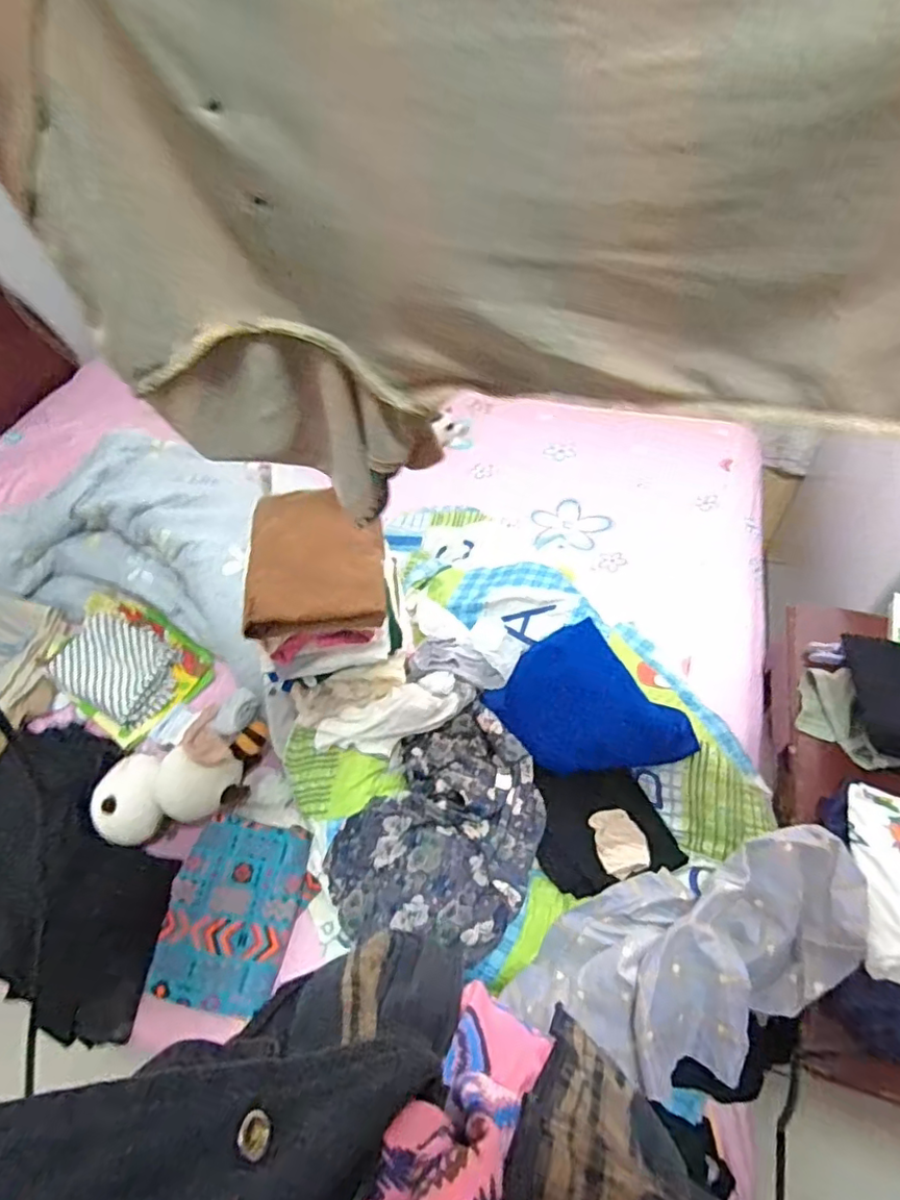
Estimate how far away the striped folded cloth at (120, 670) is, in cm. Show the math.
Edges: (72, 634), (166, 708)
Physical size ≈ 22.8 cm
Apparent size = sqrt((166 - 72)^2 + (708 - 634)^2) = 120 px
Focal length ≈ 620 px
Depth = focal length * physical size / apparent size = 620 * 22.8 / 120 = 117.8 cm
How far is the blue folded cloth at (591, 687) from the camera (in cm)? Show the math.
Edges: (546, 637), (673, 763)
Physical size ≈ 27.1 cm
Apparent size = sqrt((673 - 546)^2 + (763 - 637)^2) = 179 px
Depth = focal length * physical size / apparent size = 620 * 27.1 / 179 = 93.9 cm
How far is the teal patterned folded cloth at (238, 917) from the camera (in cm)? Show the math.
Edges: (257, 823), (205, 1012)
Physical size ≈ 28.2 cm
Apparent size = sqrt((257 - 205)^2 + (1012 - 823)^2) = 196 px
Depth = focal length * physical size / apparent size = 620 * 28.2 / 196 = 89.2 cm
